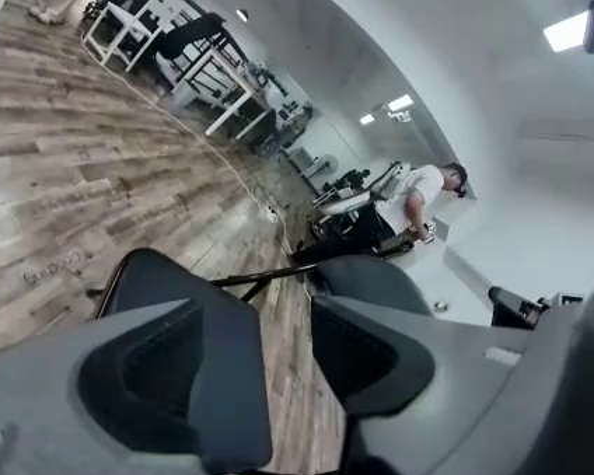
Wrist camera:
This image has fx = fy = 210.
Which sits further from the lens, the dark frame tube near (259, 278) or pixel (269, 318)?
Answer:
Pixel (269, 318).
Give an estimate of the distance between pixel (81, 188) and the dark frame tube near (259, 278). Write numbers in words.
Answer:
Eighty-three centimetres.
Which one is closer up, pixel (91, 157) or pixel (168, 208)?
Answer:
Pixel (91, 157).
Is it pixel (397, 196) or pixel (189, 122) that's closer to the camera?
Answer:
Pixel (397, 196).
